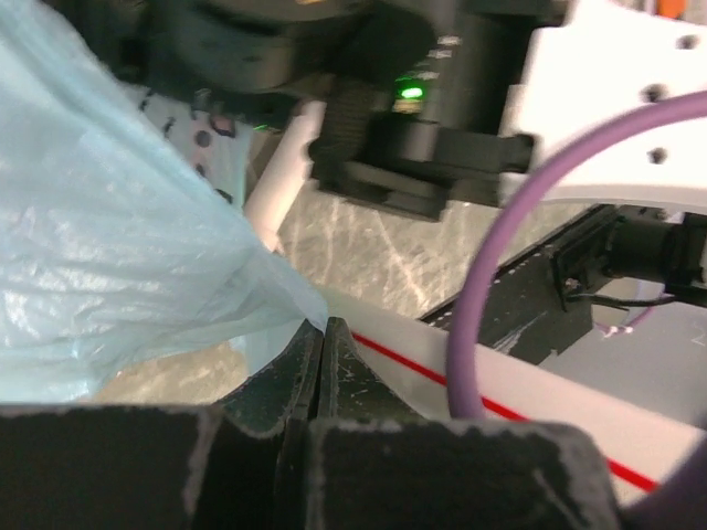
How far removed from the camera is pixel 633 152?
14.5cm

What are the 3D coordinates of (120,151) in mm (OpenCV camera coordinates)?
(-115, -56, 232)

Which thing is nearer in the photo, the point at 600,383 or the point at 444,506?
the point at 444,506

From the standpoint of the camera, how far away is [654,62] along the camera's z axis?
14.2cm

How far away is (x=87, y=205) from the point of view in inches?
9.30

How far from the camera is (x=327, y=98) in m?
0.14

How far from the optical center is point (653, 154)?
0.15m

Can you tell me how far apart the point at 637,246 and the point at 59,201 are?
0.50 metres

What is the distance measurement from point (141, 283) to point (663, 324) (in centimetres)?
64.2

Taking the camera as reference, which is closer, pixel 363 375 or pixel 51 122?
pixel 363 375

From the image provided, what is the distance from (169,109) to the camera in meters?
0.25

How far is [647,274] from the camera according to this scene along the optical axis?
479 millimetres

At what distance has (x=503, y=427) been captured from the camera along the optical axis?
1.32 inches

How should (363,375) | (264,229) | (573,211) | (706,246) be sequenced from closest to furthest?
(363,375) → (264,229) → (706,246) → (573,211)

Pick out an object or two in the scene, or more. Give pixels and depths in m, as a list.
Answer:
- thin light-blue crinkly plastic bag (49, 244): 0.234 m

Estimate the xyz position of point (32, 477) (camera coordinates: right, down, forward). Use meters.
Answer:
(-0.021, 0.014, 0.031)

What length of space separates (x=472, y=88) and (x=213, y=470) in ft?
0.48

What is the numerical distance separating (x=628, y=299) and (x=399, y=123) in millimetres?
522
